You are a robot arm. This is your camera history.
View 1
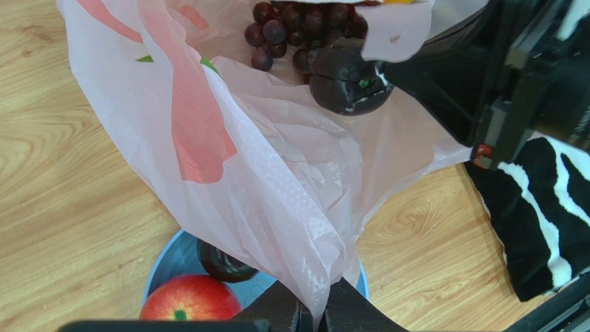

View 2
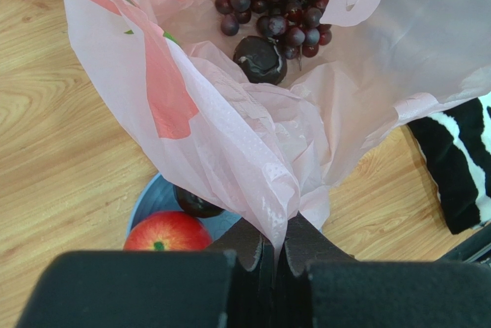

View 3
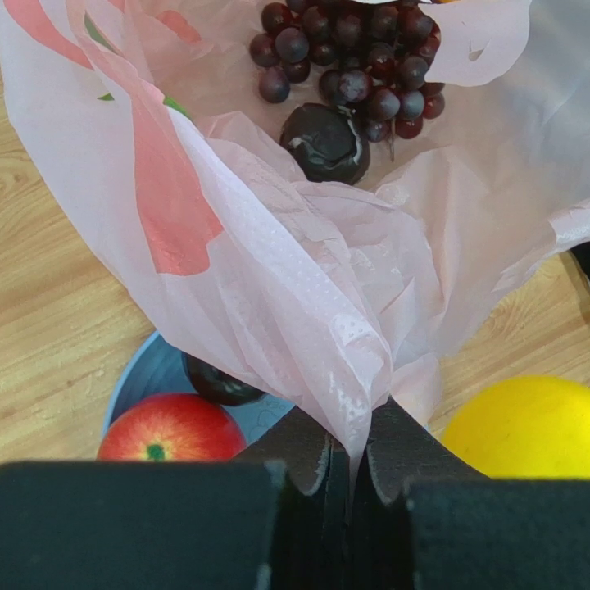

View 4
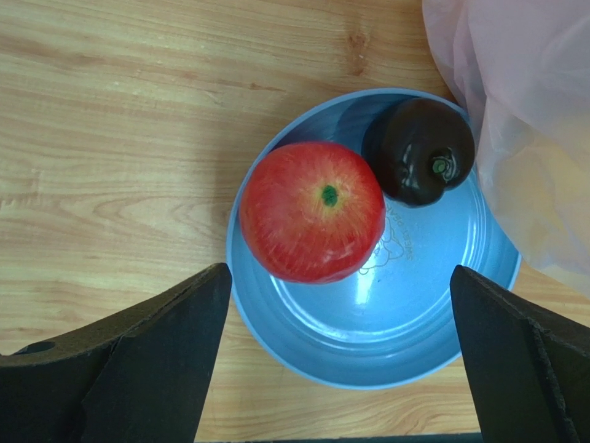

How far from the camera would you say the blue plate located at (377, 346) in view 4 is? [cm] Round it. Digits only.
29
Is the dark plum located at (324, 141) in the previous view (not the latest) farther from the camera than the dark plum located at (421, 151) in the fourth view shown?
yes
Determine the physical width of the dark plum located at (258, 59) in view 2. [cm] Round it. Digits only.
6
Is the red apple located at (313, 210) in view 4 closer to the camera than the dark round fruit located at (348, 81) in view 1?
yes
